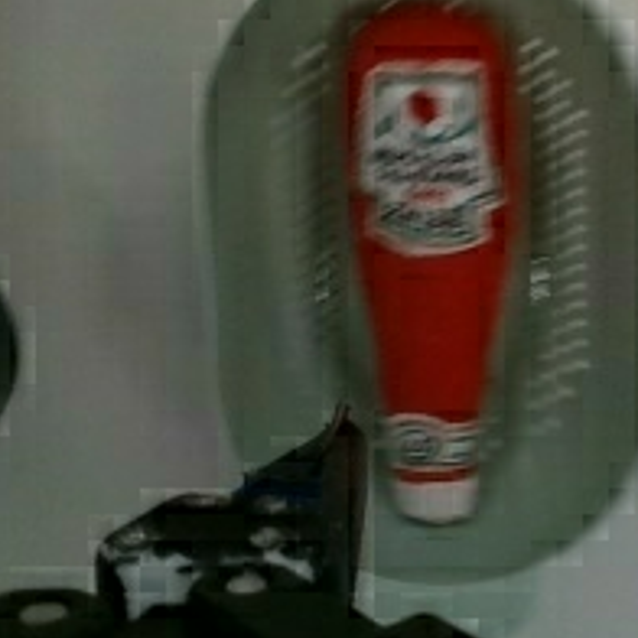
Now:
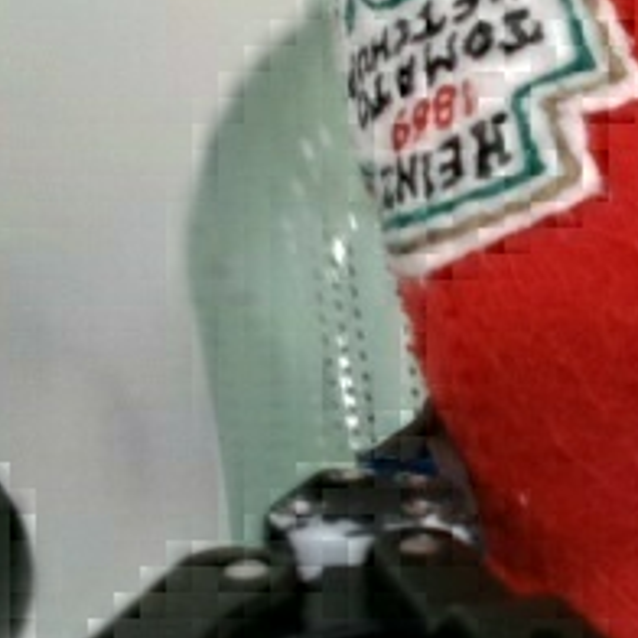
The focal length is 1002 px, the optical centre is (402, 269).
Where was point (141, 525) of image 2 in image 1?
hidden
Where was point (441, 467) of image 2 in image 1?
on the gripper
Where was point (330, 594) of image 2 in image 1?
on the gripper
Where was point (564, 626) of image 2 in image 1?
on the gripper
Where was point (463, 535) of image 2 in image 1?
on the gripper
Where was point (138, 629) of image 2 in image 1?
on the gripper
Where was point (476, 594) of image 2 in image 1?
on the gripper
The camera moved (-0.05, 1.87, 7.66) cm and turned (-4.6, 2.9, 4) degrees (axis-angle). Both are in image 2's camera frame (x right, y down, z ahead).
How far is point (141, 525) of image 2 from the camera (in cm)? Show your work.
In image 1: hidden, so can't triangulate
Depth ≈ 35.9 cm
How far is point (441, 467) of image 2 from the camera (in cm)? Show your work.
In image 1: it moves with the camera, so can't triangulate
Depth ≈ 13.9 cm
